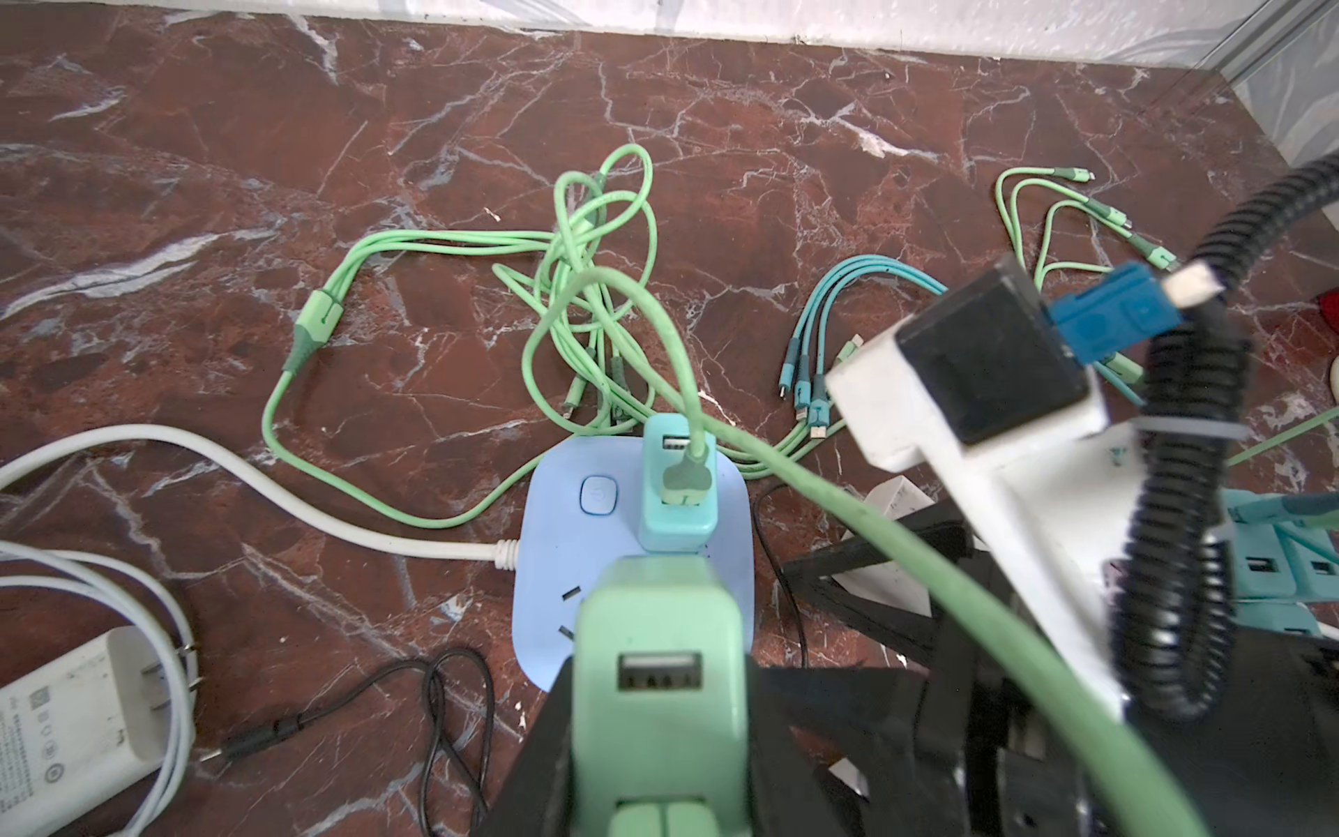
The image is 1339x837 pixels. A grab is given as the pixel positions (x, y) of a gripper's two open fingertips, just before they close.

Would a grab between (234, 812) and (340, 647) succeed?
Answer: No

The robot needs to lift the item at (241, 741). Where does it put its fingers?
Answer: [[286, 681], [299, 769]]

